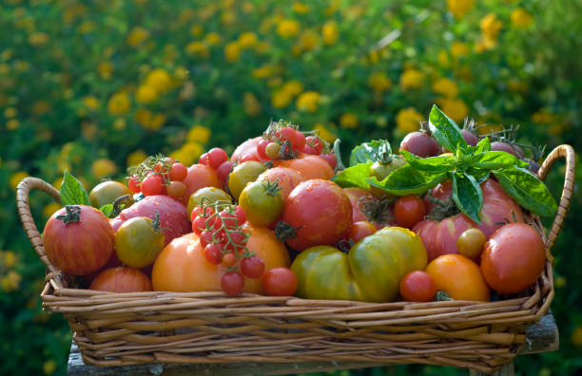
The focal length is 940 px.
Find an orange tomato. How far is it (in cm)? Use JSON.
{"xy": [207, 274], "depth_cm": 83.8}
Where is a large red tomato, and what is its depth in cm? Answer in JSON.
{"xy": [461, 222], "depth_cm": 88.6}
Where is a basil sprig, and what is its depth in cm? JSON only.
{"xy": [468, 172], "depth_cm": 91.2}
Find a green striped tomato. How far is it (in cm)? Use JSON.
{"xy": [360, 267], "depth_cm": 83.4}
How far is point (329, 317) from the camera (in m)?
0.800
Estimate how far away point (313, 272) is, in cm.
84.5
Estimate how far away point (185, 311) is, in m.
0.802
